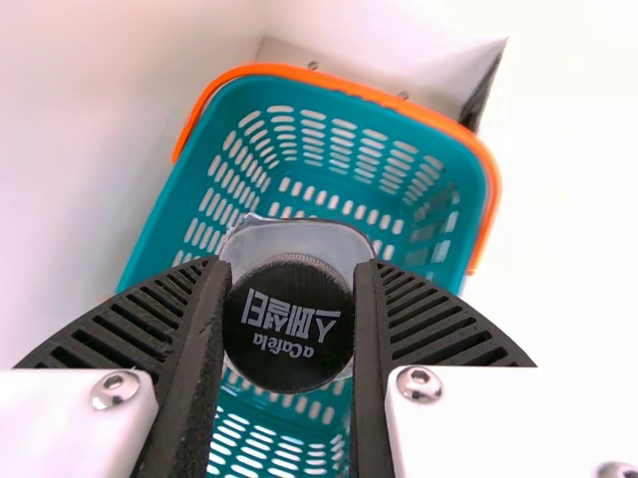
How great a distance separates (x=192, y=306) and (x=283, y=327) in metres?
0.03

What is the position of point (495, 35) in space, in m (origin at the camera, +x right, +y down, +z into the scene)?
(0.191, -0.214, 0.416)

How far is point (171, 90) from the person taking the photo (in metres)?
0.41

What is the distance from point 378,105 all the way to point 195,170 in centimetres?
17.9

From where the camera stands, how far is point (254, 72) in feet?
1.18

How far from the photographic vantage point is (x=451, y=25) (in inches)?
16.75

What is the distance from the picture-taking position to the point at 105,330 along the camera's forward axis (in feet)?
0.28

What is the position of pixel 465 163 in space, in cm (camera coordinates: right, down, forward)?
(13.2, -6.2, 35.0)

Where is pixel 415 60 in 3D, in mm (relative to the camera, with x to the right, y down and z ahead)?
(124, -224, 501)

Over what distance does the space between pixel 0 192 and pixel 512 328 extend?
0.43 meters

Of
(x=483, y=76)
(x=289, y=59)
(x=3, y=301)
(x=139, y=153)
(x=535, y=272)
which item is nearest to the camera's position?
(x=3, y=301)

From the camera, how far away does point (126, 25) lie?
32.3 cm

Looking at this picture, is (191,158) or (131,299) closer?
(131,299)

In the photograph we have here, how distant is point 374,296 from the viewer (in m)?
0.10

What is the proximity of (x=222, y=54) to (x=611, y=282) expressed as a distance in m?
0.49

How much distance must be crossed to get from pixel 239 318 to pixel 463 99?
51.3 centimetres

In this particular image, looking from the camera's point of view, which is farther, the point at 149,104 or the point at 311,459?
the point at 311,459

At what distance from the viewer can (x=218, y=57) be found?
0.47 meters

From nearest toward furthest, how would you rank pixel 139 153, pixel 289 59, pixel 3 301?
pixel 3 301 → pixel 139 153 → pixel 289 59

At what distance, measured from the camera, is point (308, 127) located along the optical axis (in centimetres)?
43.4

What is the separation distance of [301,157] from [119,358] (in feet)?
1.45

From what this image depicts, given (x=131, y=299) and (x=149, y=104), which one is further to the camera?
(x=149, y=104)

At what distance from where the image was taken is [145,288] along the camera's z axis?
103 mm
